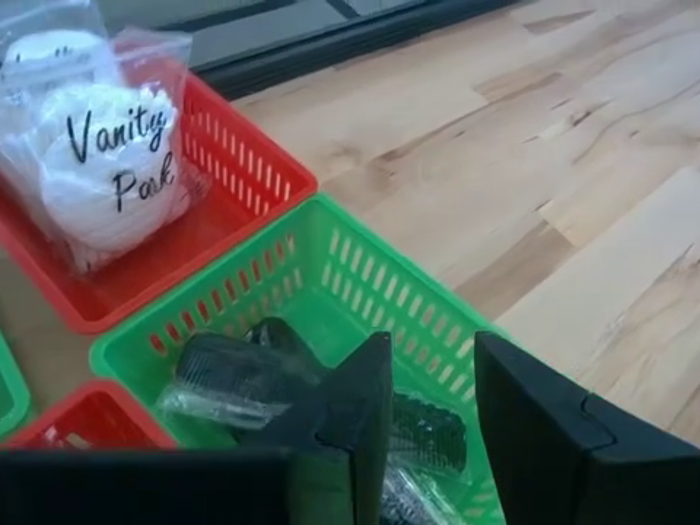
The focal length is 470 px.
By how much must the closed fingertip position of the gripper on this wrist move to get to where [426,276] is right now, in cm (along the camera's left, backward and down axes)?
(-1.2, -9.1, -1.4)

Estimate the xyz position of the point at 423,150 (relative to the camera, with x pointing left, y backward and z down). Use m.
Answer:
(-0.052, -0.326, -0.077)

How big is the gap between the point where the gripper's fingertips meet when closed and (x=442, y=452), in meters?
0.114

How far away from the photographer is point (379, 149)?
32.3cm

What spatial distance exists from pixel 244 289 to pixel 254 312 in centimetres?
2.0

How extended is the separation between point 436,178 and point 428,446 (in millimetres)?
178

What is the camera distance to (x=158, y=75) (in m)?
0.240

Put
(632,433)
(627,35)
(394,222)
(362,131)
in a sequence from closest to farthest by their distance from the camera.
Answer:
(632,433), (394,222), (362,131), (627,35)

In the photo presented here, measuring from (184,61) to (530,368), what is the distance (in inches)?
9.06

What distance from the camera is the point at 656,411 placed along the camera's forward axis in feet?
0.760

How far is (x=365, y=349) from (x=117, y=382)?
4.21 inches

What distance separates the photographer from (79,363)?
22.7 centimetres

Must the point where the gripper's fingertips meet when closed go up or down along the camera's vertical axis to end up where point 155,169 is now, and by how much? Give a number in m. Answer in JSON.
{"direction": "up", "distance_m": 0.064}

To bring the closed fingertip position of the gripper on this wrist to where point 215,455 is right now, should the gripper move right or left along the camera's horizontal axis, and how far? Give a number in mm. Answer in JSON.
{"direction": "left", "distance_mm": 31}

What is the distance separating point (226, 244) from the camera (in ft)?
0.650

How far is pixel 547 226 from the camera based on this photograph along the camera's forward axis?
0.297m

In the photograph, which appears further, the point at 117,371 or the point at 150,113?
the point at 150,113

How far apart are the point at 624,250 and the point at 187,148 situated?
27.9cm

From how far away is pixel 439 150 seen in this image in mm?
327

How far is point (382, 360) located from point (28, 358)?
8.17 inches

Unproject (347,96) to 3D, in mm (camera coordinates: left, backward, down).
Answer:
(1, -350, -122)

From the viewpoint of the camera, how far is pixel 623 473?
48 millimetres

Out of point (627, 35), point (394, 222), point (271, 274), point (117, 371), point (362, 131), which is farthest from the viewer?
point (627, 35)

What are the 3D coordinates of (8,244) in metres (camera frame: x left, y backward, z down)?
(0.128, -0.189, -0.007)

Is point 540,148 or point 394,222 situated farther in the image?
point 540,148

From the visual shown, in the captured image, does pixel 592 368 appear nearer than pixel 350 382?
No

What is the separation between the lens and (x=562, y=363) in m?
0.244
